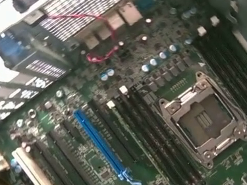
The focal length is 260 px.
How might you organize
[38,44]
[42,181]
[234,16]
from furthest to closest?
[42,181] → [234,16] → [38,44]

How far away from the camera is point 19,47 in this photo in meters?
0.21

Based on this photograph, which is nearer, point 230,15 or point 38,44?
point 38,44

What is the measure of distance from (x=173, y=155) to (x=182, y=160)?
0.01 metres

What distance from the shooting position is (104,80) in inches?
12.17

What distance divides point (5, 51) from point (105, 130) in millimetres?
149

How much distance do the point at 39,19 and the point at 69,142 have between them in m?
0.17

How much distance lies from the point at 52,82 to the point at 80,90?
34 mm

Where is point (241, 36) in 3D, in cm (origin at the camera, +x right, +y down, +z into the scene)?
(14.2, -6.8, 29.9)

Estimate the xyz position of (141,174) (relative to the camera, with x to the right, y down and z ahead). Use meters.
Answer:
(0.022, 0.099, 0.307)

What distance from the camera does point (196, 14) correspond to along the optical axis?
311 mm

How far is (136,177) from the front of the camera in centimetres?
30.8

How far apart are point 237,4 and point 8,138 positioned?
303 millimetres

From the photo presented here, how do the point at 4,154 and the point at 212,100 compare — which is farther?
the point at 4,154

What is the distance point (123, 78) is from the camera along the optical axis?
0.32 meters

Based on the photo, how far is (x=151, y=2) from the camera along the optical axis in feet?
1.04

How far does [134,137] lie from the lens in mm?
309

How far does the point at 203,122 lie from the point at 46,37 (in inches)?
7.71

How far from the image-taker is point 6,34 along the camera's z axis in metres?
0.20

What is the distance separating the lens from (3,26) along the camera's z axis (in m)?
0.17

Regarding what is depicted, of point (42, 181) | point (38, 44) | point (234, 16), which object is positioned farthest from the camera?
point (42, 181)

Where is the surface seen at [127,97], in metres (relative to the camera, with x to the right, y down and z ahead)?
(0.006, 0.006, 0.309)
